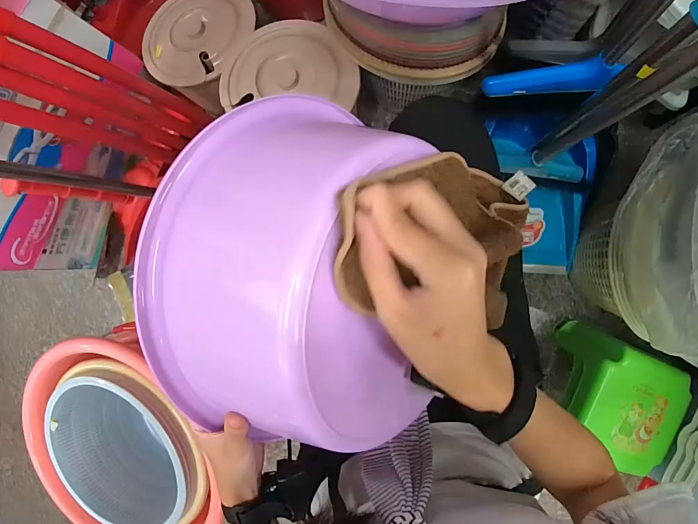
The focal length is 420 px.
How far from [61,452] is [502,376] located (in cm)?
60.6

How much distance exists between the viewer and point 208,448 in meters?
0.319

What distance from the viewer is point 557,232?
0.788 m

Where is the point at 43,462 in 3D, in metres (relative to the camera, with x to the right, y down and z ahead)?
(-0.451, 0.312, 0.461)

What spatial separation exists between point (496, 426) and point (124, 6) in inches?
42.78

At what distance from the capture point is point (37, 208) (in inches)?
23.31

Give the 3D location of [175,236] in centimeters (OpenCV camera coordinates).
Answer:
(-12.0, -1.8, 27.7)

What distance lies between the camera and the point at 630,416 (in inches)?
22.38

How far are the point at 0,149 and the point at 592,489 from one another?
797 millimetres

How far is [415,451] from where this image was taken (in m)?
0.374

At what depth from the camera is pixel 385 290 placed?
0.235 meters

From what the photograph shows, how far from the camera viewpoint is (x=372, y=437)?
0.313 m

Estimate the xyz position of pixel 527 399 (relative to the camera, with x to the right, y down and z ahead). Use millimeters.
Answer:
(121, 90, 253)

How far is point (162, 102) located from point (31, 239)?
1.230 ft

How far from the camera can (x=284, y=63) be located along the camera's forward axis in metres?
0.587

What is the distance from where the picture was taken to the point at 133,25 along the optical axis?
2.631 feet
